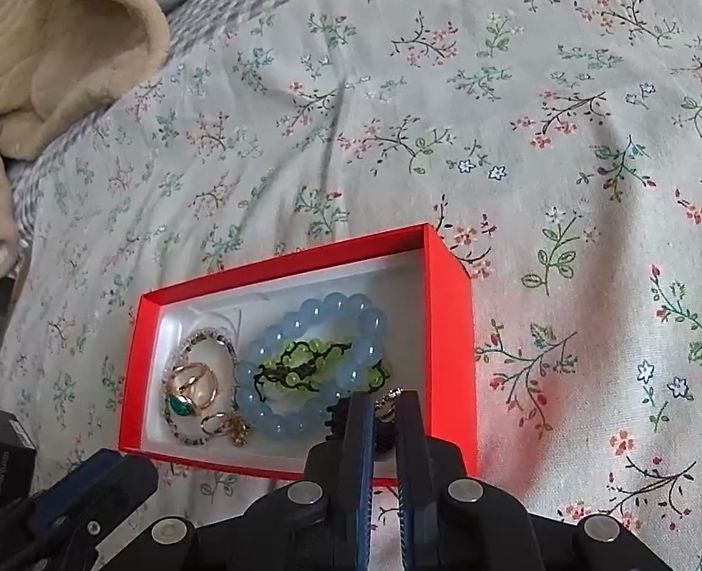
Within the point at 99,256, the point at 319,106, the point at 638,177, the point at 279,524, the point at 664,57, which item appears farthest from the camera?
the point at 99,256

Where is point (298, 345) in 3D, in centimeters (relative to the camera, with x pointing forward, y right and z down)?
(19.1, -2.3, 2.6)

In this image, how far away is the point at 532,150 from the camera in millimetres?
217

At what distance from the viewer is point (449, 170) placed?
0.236m

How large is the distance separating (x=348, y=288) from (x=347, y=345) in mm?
26

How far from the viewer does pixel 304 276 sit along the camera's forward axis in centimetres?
20.0

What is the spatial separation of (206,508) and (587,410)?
21.6 centimetres

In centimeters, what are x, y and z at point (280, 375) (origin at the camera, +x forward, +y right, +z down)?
(18.5, -3.0, 3.8)

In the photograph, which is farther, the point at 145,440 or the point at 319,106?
the point at 319,106

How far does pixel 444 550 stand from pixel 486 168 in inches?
7.98

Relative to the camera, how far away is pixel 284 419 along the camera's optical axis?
7.02 inches

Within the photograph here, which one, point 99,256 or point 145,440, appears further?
point 99,256

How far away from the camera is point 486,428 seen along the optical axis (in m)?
0.177

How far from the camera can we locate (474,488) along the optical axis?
0.076 metres

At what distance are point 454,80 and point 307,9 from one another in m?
0.173

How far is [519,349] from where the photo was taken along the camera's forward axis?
0.185 metres

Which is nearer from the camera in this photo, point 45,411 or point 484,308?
point 484,308

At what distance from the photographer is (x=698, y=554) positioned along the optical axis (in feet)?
0.355

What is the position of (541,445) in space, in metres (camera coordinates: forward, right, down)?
(0.159, 0.077, 0.065)

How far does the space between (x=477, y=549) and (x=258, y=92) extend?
1.322 ft

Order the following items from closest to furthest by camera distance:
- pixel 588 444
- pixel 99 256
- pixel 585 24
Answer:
pixel 588 444
pixel 585 24
pixel 99 256

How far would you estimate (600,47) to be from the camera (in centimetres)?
24.5

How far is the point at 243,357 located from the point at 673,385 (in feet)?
0.641
